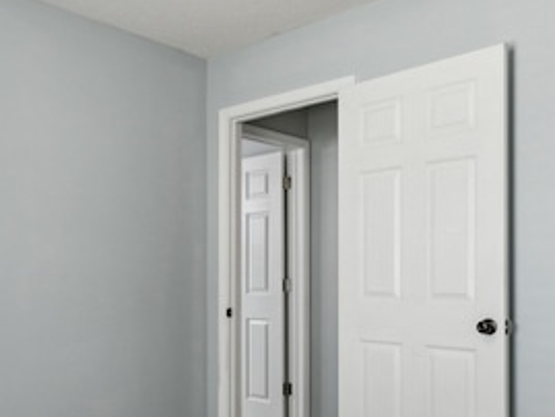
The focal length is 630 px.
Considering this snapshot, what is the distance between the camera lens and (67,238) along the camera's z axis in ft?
10.3

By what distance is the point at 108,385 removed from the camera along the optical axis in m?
3.26

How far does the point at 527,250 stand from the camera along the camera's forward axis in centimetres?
282

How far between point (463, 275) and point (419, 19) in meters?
1.24

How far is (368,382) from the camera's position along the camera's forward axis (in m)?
3.11

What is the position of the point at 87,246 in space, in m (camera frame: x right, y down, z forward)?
(-1.02, 0.20, 3.24)

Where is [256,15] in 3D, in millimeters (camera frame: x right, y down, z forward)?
(-133, -1000, 3476)

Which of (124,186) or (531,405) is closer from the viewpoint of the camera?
(531,405)

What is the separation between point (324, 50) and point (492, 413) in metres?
2.00

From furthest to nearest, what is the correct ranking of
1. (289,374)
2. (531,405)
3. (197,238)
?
(289,374) > (197,238) > (531,405)

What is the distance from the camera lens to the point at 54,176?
3.11m

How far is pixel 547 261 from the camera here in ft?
9.08

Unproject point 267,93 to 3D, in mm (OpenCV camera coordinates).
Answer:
(-82, -650, 3783)

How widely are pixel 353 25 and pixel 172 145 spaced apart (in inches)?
47.4

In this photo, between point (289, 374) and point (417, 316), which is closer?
point (417, 316)

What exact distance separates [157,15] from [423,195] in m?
1.66

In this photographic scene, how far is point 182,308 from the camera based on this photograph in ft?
12.3

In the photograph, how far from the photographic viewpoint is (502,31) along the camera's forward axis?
2.99 m

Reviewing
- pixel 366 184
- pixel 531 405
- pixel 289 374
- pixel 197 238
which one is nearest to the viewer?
pixel 531 405

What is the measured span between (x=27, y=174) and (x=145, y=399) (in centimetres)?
144

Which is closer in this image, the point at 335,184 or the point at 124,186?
the point at 124,186

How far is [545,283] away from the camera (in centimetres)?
276

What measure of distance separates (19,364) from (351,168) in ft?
6.29
